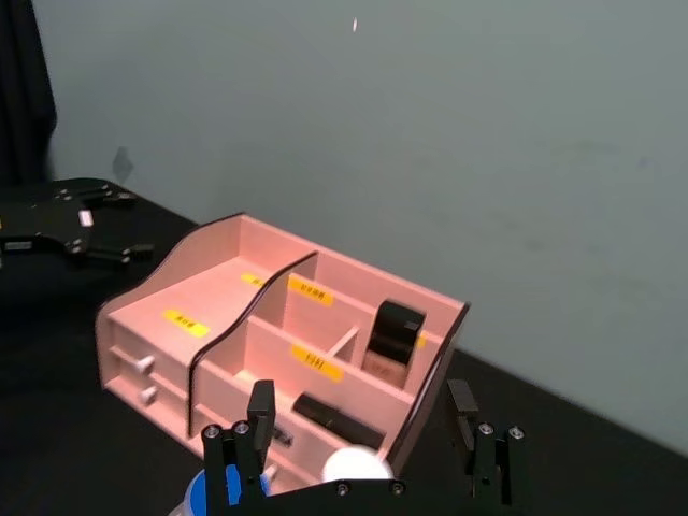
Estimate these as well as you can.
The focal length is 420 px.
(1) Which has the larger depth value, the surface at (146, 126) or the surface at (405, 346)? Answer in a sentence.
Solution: The farther one is the surface at (146, 126).
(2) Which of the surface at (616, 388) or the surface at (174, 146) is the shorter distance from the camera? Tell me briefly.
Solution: Closer: the surface at (616, 388)
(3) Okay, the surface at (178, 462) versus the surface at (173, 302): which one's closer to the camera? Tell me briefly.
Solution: The surface at (178, 462), it seems.
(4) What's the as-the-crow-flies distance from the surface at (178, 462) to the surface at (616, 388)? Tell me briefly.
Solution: Estimated: 19.3 in.
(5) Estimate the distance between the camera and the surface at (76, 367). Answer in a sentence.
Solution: I'd estimate 16.6 in.
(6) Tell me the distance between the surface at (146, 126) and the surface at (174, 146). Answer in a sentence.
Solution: The distance is about 3.0 in.
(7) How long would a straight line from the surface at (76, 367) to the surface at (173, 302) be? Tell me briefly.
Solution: Somewhere around 4.9 in.
